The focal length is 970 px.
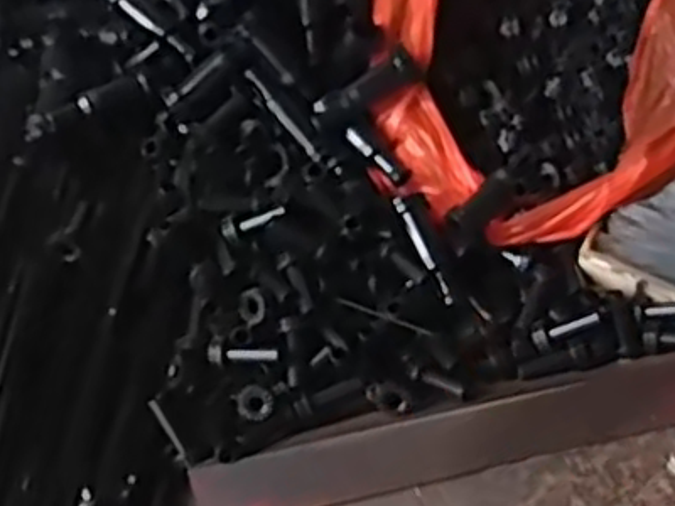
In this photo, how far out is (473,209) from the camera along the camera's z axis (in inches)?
20.76

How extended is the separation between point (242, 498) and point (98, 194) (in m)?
0.195

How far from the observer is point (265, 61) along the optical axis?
1.890 feet

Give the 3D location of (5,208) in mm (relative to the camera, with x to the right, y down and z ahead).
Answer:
(-176, -22, 560)

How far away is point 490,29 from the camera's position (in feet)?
2.014

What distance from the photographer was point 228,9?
57.7cm

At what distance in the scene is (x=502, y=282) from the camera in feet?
1.833

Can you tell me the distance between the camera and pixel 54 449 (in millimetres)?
497

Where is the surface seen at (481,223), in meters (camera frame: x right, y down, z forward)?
(0.080, -0.016, 0.530)

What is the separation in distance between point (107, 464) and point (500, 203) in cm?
24.7

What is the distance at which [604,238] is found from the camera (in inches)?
21.62

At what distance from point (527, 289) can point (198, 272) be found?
18.4 centimetres

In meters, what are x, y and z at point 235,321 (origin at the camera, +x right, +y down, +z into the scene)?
(-0.054, 0.039, 0.541)

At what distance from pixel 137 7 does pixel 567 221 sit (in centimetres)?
29.0

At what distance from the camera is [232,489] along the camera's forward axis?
0.493 m

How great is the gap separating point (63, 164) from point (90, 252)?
59mm

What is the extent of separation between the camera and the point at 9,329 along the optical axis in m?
0.524

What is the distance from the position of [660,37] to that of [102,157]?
12.76 inches
